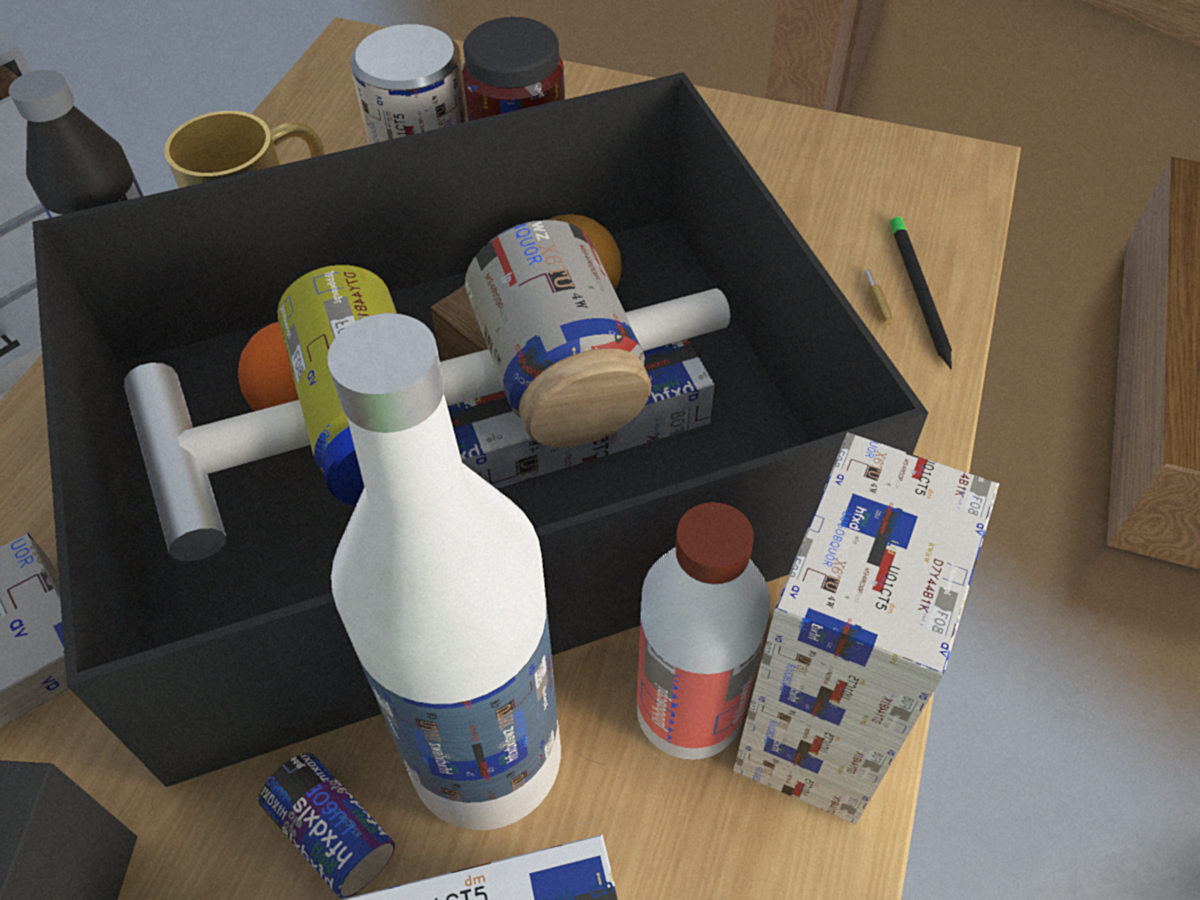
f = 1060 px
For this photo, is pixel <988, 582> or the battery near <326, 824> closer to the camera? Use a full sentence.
From the camera's viewpoint, the closer of pixel <988, 582> and the battery near <326, 824> is the battery near <326, 824>.
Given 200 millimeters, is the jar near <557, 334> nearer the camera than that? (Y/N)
N.
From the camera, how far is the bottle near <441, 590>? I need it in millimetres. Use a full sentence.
The picture puts the bottle near <441, 590> at a depth of 349 millimeters.
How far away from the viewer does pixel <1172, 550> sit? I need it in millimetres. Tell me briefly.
Measured from the camera, pixel <1172, 550> is 1640 millimeters away.
